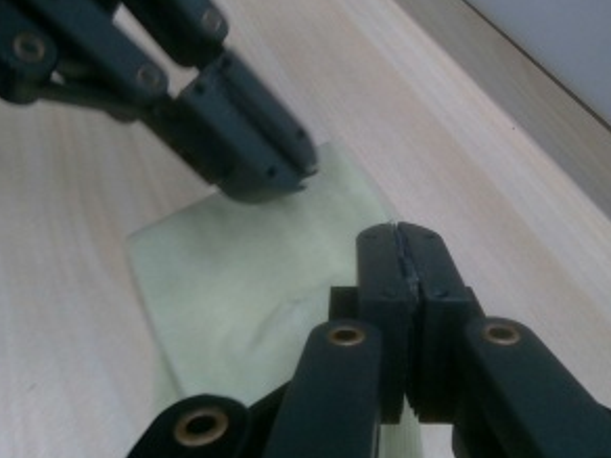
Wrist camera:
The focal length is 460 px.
Point [427, 243] is at a depth of 8.6 centimetres.
The distance between the lens and the cloth at [224, 283] is 15.9 centimetres.
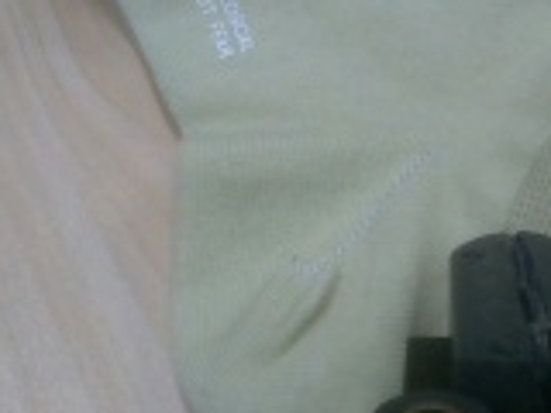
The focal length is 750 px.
The sock at [349, 91] is at a depth of 13.1 centimetres.
The distance between the lens and point [408, 163] is 11.5 centimetres.
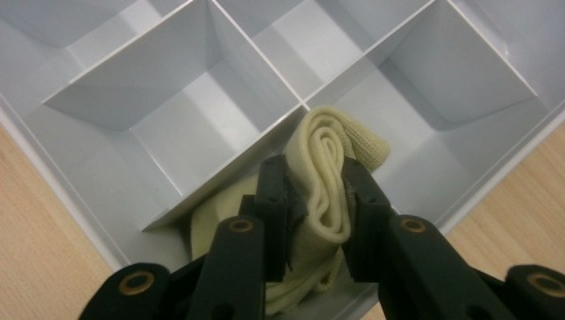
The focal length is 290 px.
The sock at [327, 180] is at a depth of 8.9 centimetres.
The distance between the lens and point [67, 146] is 9.9 centimetres.
